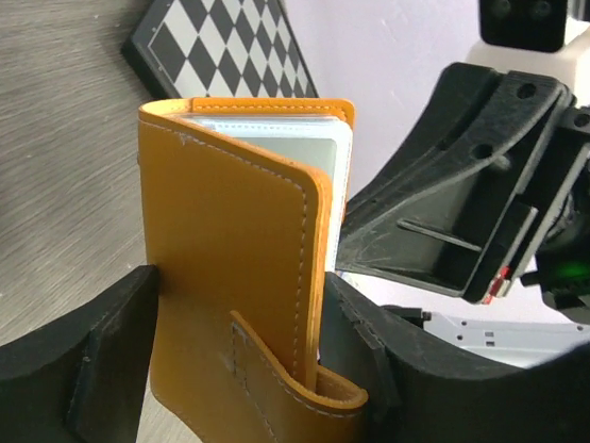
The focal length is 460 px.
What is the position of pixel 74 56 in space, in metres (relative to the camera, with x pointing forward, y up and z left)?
(0.281, 0.107, 0.143)

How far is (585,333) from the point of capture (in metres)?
0.502

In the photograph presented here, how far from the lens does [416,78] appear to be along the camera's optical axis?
702mm

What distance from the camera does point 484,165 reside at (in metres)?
0.197

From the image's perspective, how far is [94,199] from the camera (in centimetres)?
28.5

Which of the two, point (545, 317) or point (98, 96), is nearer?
point (98, 96)

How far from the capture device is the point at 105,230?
0.292 meters

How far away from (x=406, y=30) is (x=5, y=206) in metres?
0.608

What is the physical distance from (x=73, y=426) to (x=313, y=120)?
0.302ft

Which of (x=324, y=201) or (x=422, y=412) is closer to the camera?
(x=422, y=412)

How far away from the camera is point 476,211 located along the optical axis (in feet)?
0.694

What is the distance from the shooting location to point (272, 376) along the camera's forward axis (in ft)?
0.333

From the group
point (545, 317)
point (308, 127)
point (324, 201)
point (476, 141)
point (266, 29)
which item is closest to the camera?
point (324, 201)

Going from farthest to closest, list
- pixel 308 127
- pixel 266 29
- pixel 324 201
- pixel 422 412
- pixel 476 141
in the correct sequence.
pixel 266 29, pixel 476 141, pixel 308 127, pixel 324 201, pixel 422 412

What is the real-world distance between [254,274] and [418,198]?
4.06 inches

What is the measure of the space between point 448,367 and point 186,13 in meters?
0.382

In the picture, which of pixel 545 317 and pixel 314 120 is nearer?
pixel 314 120

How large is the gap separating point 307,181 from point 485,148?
13.3 centimetres

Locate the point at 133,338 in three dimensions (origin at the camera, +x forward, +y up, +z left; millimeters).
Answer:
(111, -29, 41)

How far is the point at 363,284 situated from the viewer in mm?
884

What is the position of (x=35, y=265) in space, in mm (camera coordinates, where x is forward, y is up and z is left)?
(239, -25, 144)

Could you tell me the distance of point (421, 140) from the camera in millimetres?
211

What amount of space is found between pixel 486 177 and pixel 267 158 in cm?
14.3
